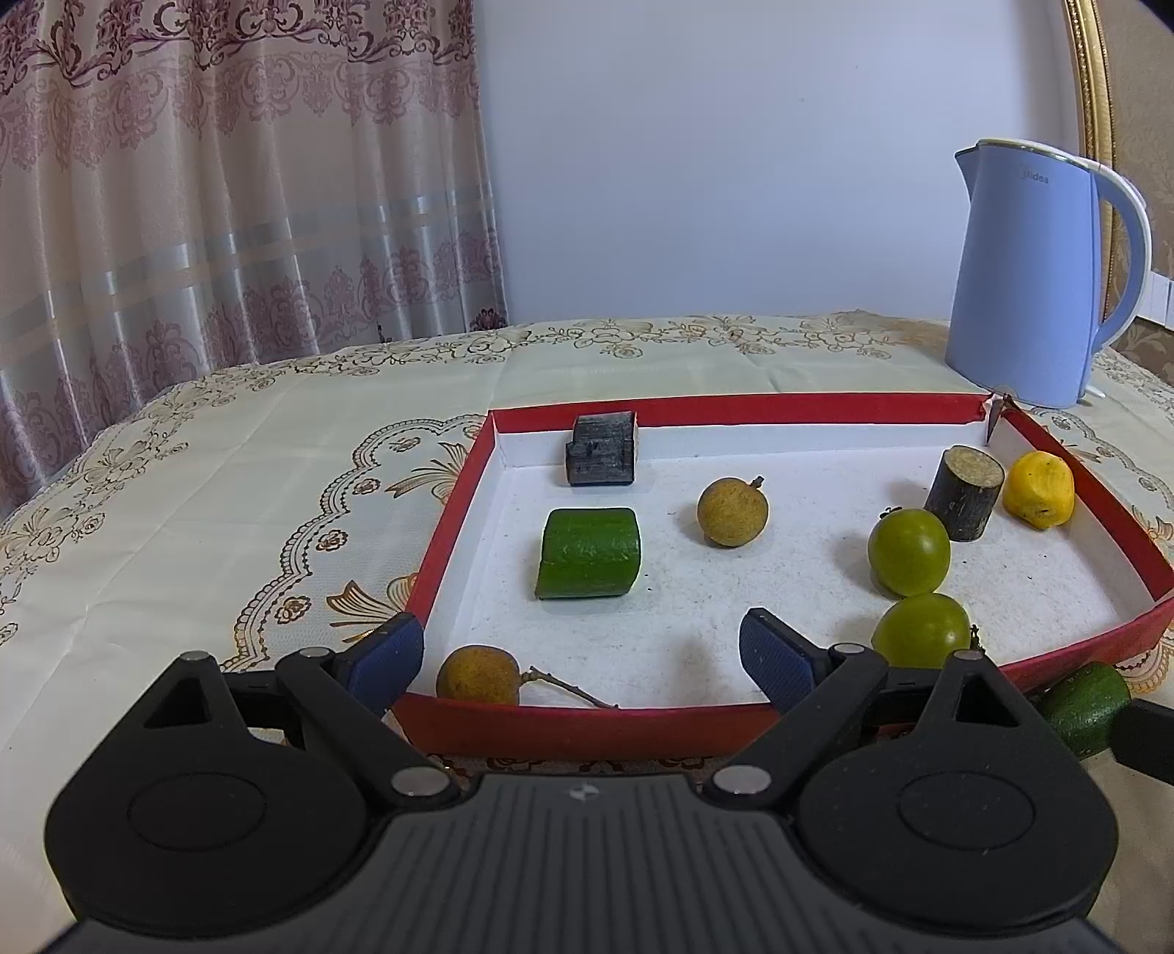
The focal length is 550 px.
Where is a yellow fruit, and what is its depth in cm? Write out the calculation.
Location: (731, 508)
Edges: (732, 477), (732, 547)
Size in pixels = 547 - 477 = 70 px
Physical size ≈ 2.9 cm
Distance from the camera = focal length × physical size / size in pixels = 550 × 2.9 / 70 = 22.8 cm
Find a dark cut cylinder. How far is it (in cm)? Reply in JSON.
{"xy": [968, 481], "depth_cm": 20.4}
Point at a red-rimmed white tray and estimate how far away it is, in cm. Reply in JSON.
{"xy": [682, 650], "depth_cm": 18.6}
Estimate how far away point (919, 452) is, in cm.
28.6
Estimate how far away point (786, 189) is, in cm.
92.2
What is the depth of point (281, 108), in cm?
64.1
